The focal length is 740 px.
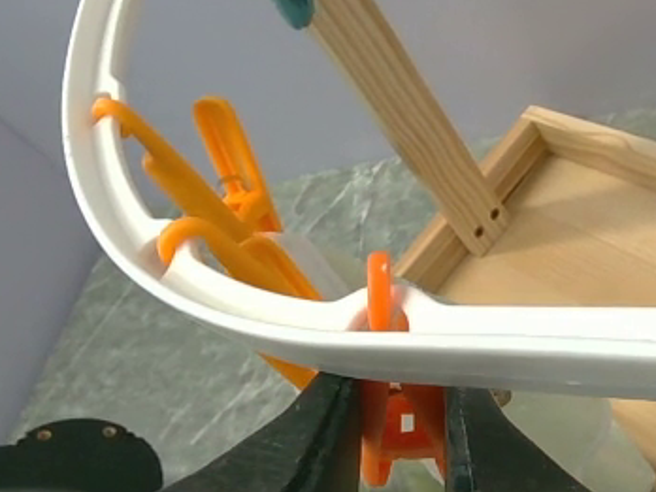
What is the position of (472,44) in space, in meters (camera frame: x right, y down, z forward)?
(0.133, -0.185, 0.675)

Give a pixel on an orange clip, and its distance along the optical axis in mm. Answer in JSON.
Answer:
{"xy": [376, 291], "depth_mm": 110}

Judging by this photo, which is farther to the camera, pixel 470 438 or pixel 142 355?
pixel 142 355

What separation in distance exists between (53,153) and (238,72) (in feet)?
1.206

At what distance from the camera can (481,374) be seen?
10.5 cm

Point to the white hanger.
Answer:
(624,334)

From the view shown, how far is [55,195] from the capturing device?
105.9 cm

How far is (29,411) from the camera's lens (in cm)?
94.5

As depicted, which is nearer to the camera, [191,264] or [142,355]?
[191,264]

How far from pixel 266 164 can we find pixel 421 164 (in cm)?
35.7

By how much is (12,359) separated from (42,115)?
30.4cm

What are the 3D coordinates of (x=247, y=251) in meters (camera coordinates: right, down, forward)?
(-0.018, 0.001, 0.173)

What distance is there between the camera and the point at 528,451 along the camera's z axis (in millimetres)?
89

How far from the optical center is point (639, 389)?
0.308 ft

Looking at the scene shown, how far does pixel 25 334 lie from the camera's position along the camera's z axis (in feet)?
3.251

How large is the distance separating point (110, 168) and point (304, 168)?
0.730 meters

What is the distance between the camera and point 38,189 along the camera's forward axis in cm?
104.0

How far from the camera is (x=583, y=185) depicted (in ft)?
2.108

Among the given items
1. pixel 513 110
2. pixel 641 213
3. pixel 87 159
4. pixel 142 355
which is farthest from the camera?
pixel 142 355
